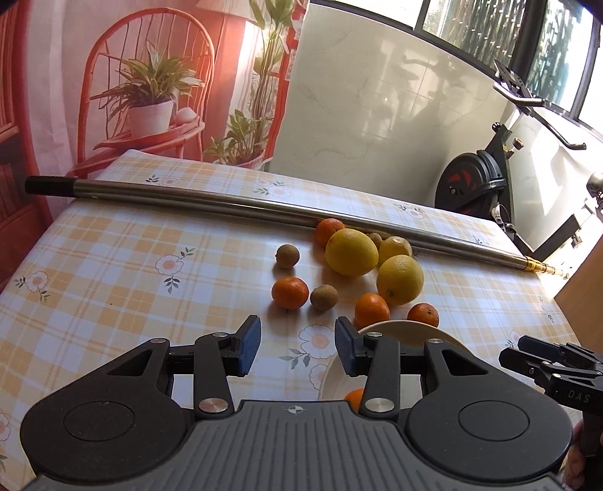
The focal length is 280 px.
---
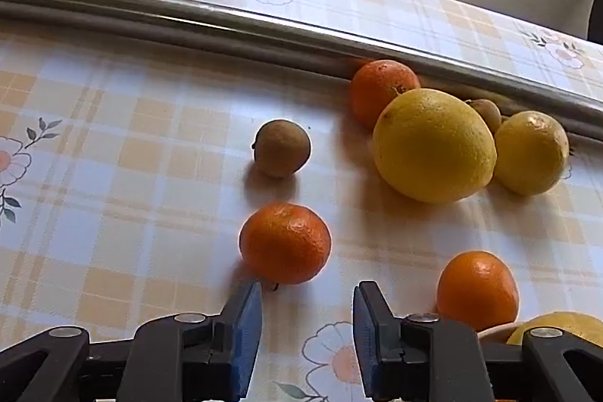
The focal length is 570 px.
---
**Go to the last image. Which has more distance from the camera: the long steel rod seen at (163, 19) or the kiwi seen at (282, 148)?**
That would be the long steel rod.

